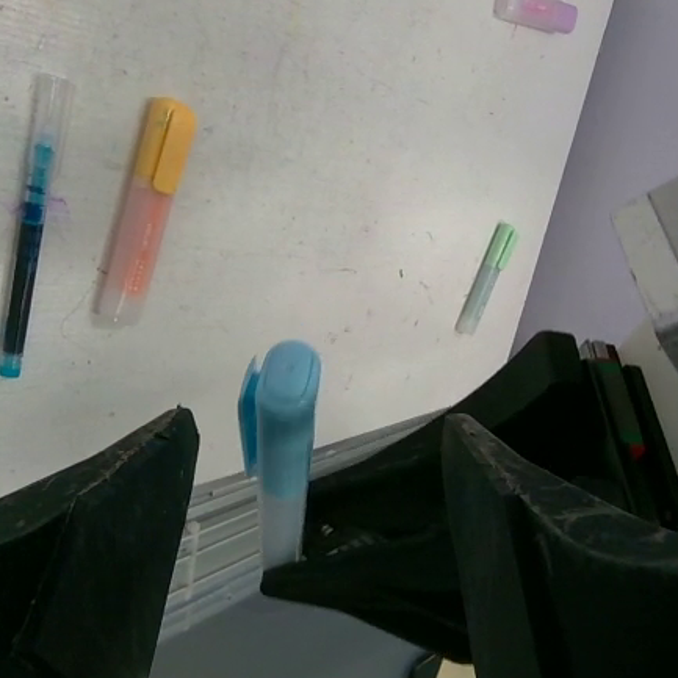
Is the orange-capped highlighter leftward or rightward of the gripper? Answer in a sentence.
Answer: Relative to my fingers, the orange-capped highlighter is on my left.
How far are the pincers' tips from the teal thin pen? Answer in metres. Answer in a sentence.
Answer: From the fingertips, the distance to the teal thin pen comes to 0.202 m.
After a 0.3 m push forward along its pointing axis, is the end effector still shy of the orange-capped highlighter?
Answer: no
How far away is the blue cap from the hand's fingertips? Answer in metres. Answer in a sentence.
Answer: The Euclidean distance from the gripper fingertips to the blue cap is 0.012 m.
